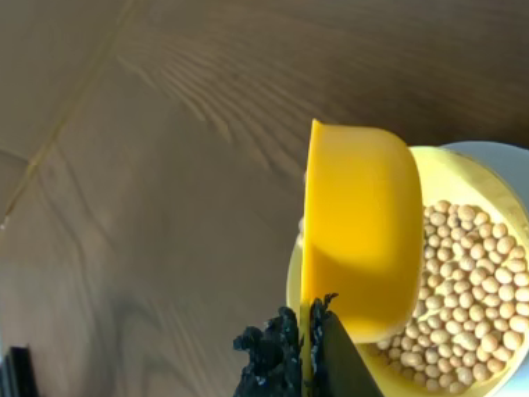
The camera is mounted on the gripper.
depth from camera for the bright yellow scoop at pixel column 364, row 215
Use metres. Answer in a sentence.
Along the camera's viewing axis, the bright yellow scoop at pixel column 364, row 215 is 0.115 m out.
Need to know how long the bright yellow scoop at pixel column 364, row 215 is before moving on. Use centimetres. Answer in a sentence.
From one end to the other, the bright yellow scoop at pixel column 364, row 215 is roughly 6.1 cm.
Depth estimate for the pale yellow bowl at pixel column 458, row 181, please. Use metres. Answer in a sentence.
Looking through the camera, the pale yellow bowl at pixel column 458, row 181 is about 0.212 m away.
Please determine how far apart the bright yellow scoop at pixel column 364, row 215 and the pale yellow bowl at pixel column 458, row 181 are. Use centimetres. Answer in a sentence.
Measured in 3D, the distance from the bright yellow scoop at pixel column 364, row 215 to the pale yellow bowl at pixel column 458, row 181 is 11.5 cm.
